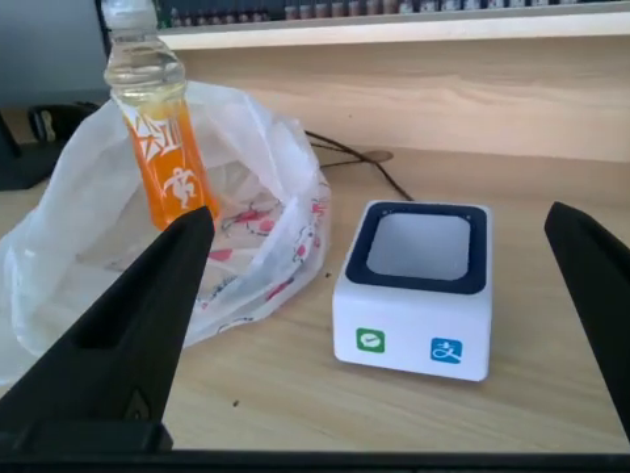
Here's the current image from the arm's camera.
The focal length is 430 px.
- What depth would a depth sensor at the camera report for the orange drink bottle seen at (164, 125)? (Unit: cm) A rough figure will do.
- about 41 cm
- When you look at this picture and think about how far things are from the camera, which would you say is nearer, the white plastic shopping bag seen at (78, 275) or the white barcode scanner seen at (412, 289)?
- the white barcode scanner
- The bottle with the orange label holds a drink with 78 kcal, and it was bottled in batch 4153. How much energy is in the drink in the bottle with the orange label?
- 78 kcal
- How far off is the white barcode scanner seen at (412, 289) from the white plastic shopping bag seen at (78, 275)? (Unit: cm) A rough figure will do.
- about 31 cm
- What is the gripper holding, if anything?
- The gripper isn't holding anything; its black fingers are open.
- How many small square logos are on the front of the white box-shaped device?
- There are two small square logos on its front.
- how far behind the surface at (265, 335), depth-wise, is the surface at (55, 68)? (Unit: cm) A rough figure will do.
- about 32 cm
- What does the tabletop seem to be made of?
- The tabletop seems to be made of light-coloured wood.
